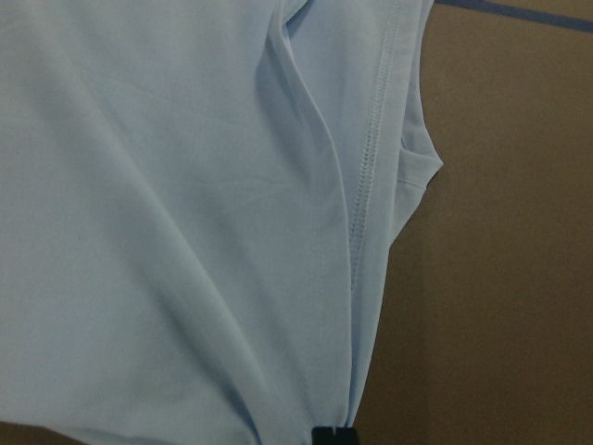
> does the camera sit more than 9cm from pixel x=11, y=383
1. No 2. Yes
2.
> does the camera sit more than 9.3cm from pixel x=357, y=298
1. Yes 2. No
1.
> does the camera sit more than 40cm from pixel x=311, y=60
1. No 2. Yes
1.
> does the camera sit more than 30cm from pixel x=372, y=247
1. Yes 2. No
2.
